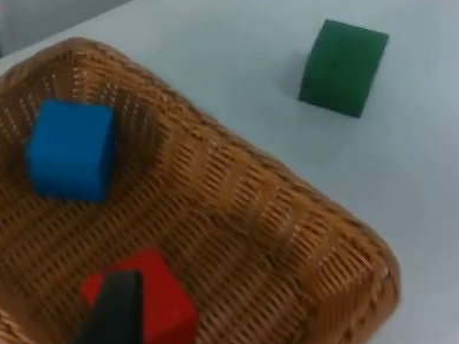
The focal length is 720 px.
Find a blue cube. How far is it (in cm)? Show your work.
Pixel: (73, 140)
Edges: (64, 196), (77, 103)
Apparent size = sqrt((77 - 64)^2 + (196 - 103)^2) = 94 px
Physical size ≈ 6.6 cm
Depth = focal length * physical size / apparent size = 720 * 6.6 / 94 = 50.6 cm
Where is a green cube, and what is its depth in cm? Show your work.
Pixel: (343, 60)
Edges: (327, 109), (355, 27)
Apparent size = sqrt((355 - 327)^2 + (109 - 27)^2) = 87 px
Physical size ≈ 6.6 cm
Depth = focal length * physical size / apparent size = 720 * 6.6 / 87 = 54.6 cm
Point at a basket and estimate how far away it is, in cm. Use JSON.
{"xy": [292, 282], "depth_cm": 45.6}
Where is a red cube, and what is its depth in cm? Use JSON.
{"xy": [169, 314], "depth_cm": 39.2}
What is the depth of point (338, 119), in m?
0.560
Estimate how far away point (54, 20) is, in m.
0.663
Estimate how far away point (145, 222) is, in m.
0.491
